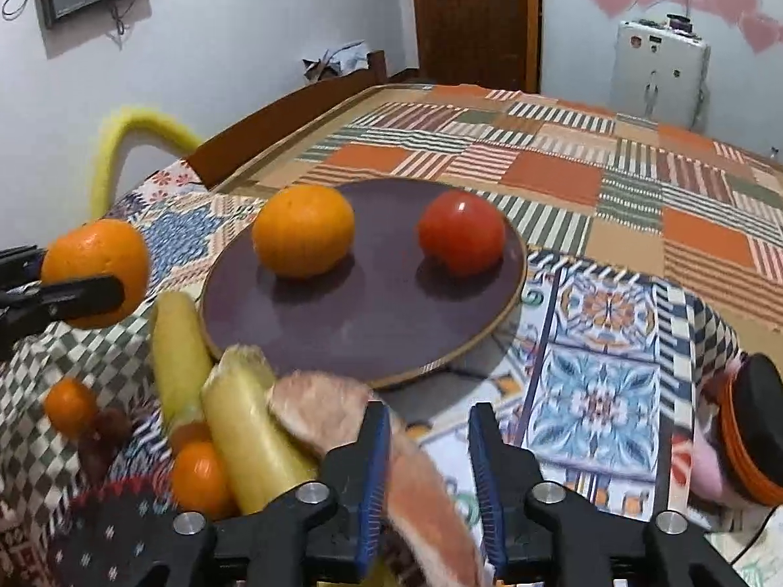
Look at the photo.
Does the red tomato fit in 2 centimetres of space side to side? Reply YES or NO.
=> NO
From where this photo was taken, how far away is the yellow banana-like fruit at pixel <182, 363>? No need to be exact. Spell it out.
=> seventeen centimetres
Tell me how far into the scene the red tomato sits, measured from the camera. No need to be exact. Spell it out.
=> twenty-one centimetres
